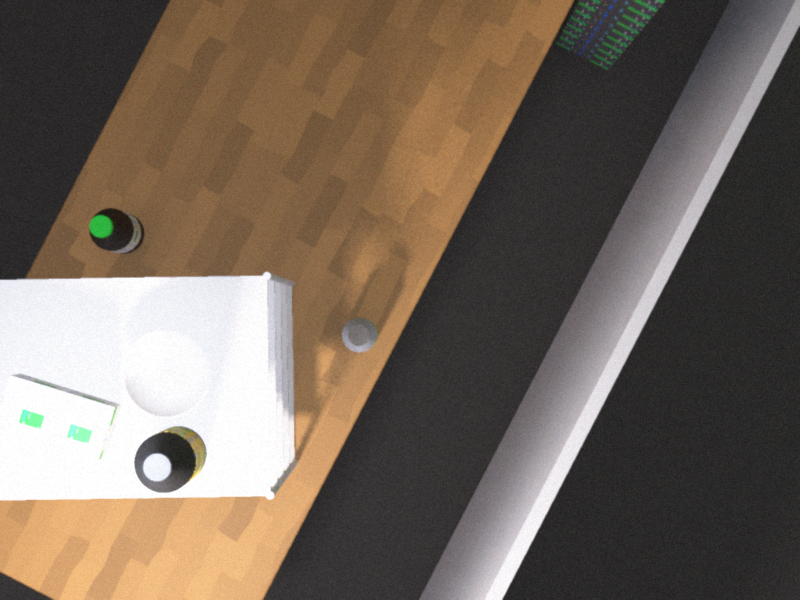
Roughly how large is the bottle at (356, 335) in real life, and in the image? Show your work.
Real span ≈ 4.8 cm
Edges: (342, 335), (376, 335)
Apparent span = 376 - 342 = 34 px
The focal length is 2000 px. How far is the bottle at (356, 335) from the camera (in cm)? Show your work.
Distance from the camera = focal length × real span / apparent span = 2000 × 4.8 / 34 = 282.4 cm
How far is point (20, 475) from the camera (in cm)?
239.7
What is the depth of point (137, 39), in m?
3.77
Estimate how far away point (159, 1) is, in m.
3.78
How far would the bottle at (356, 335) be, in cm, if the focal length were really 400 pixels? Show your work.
Distance from the camera = focal length × real span / apparent span = 400 × 4.8 / 34 = 56.5 cm
